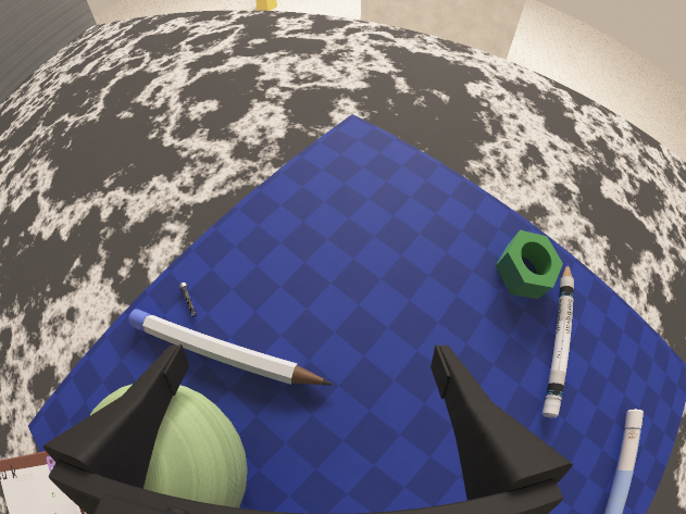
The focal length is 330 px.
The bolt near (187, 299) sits 9.2cm from the gripper's fingertips.
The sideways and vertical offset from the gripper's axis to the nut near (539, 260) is 12.8cm right and 0.3cm up.
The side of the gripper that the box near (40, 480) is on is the left.
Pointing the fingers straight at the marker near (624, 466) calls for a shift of 16.9cm right and 7.5cm down.
